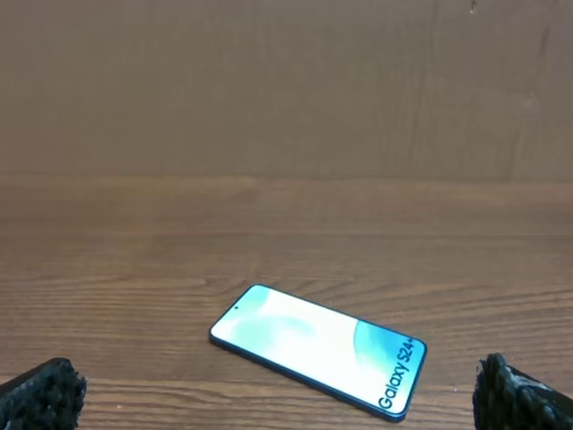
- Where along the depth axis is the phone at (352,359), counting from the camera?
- 30.8 cm
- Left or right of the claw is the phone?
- right
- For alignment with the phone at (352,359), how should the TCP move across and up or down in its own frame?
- 5.1 cm right / 14.7 cm down
